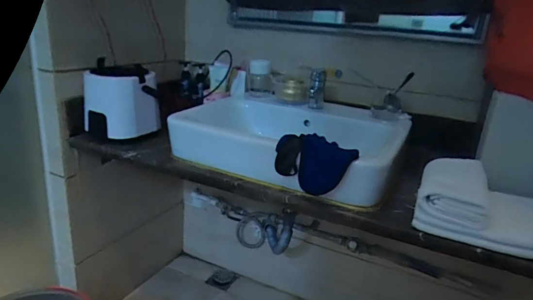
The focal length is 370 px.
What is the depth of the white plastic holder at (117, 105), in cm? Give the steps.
Opposite edges: (83, 105), (158, 105)
True size ≈ 20.4 cm
Apparent size = 158 - 83 = 75 px
Distance from the camera = focal length * true size / apparent size = 370 * 20.4 / 75 = 100.6 cm
